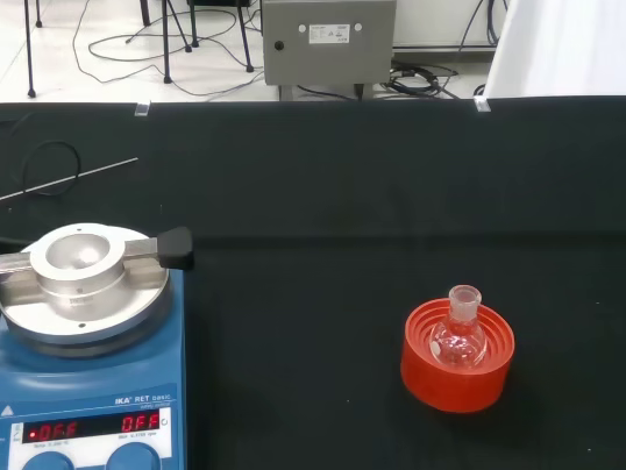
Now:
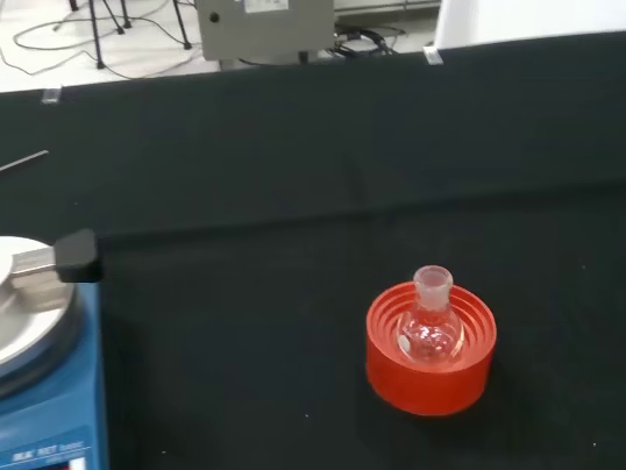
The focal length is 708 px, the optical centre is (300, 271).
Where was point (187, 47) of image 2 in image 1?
[250, 70]
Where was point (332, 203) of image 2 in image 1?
[382, 226]
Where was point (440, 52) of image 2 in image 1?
[489, 102]
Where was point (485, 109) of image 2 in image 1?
[525, 158]
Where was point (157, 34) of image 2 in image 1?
[222, 55]
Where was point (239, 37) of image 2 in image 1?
[300, 66]
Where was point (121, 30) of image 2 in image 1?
[189, 49]
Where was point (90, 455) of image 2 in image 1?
[175, 406]
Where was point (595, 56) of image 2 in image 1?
out of view
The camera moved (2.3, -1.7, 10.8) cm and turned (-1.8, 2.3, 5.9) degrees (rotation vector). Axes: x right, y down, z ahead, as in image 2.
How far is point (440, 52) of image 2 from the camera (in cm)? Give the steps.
Match in image 1: (489, 102)
Lens distortion: small
With the camera's turn undone = (489, 102) rotated by (1.8, -2.3, -5.9) degrees = (441, 63)
Shift in y = 63 - 52 = 11 px
Pixels from centre = 63 - 271 = -208 px
Depth = (focal length * move down - pixels from centre * move ahead) / shift = (708 * (-1.7) - (-208) * 10.8) / 11 = (-1203.6 - (-2246.4)) / 11 = 1042.8 / 11 = 94.8 cm
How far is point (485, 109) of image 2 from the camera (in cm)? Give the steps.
Match in image 1: (525, 158)
Lens distortion: small
With the camera's turn undone = (525, 158) rotated by (1.8, -2.3, -5.9) degrees = (482, 116)
Shift in y = 116 - 109 = 7 px, too small to triangulate
Depth ~ 84.2 cm
